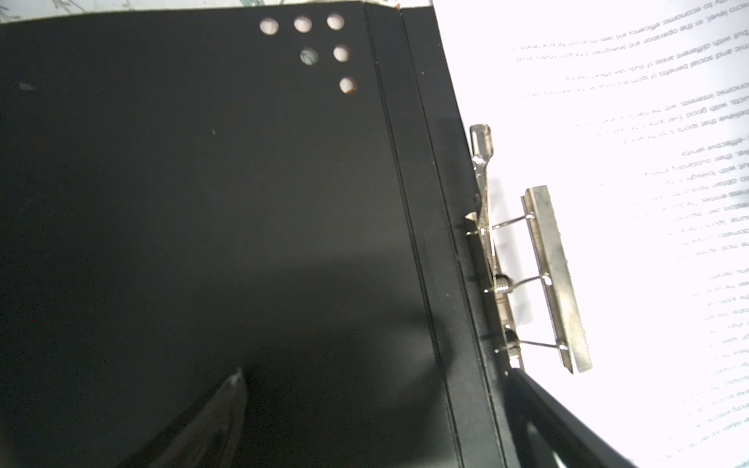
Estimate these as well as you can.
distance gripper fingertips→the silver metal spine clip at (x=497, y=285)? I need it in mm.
65
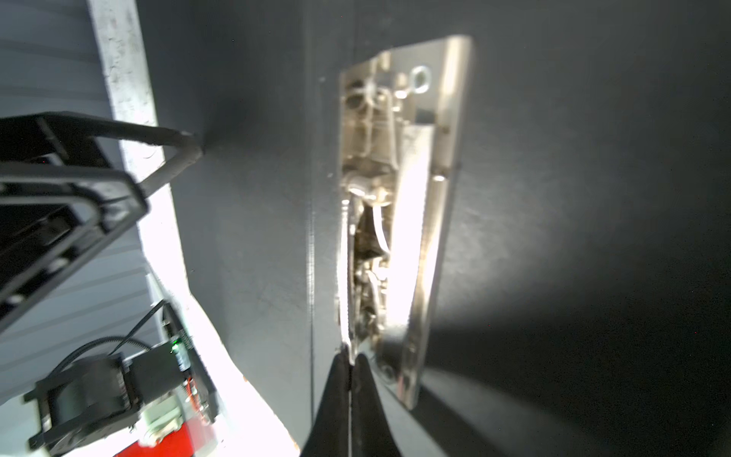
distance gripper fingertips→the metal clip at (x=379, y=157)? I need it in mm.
72
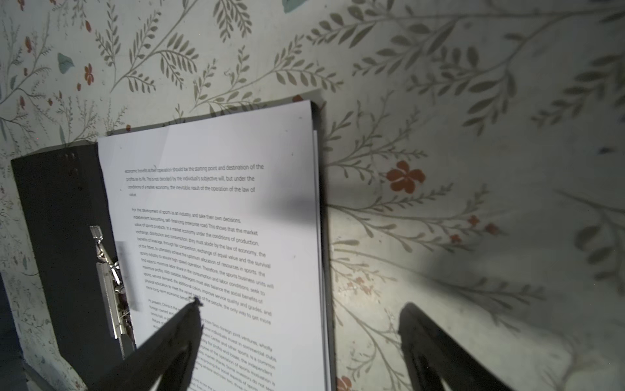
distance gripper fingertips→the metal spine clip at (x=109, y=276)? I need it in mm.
208
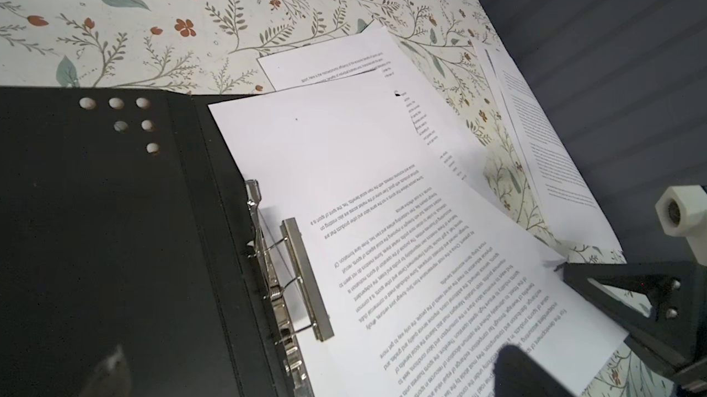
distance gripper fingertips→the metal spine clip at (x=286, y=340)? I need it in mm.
134
